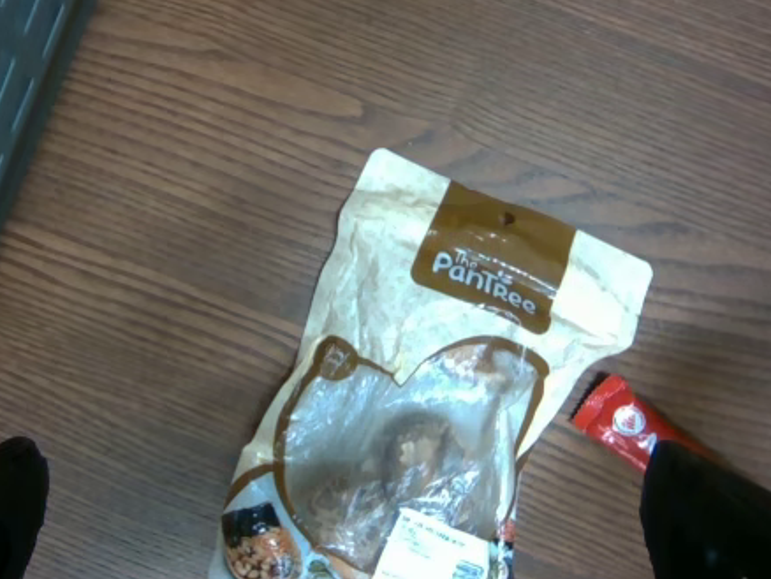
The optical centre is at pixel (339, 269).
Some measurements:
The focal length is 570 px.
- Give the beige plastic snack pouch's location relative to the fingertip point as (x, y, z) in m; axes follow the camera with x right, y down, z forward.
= (0.065, -0.019, 0.173)
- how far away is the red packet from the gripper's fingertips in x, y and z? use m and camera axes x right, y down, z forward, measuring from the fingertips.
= (0.142, 0.042, 0.195)
